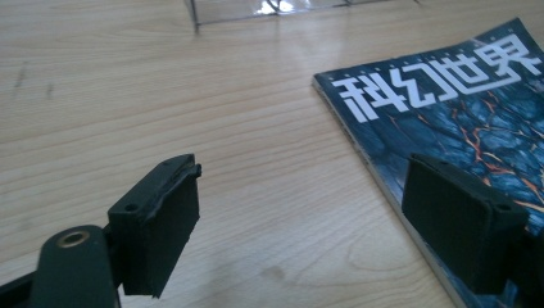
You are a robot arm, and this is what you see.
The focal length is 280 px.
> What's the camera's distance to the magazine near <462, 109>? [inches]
approximately 7.5 inches
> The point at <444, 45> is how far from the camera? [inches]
approximately 9.9 inches
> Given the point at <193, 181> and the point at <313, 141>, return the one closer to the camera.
the point at <193, 181>
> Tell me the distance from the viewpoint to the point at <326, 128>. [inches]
approximately 7.3 inches
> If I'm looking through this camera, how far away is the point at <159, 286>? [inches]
approximately 2.8 inches
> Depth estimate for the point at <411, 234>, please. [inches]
approximately 5.7 inches
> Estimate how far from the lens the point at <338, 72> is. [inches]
approximately 8.2 inches
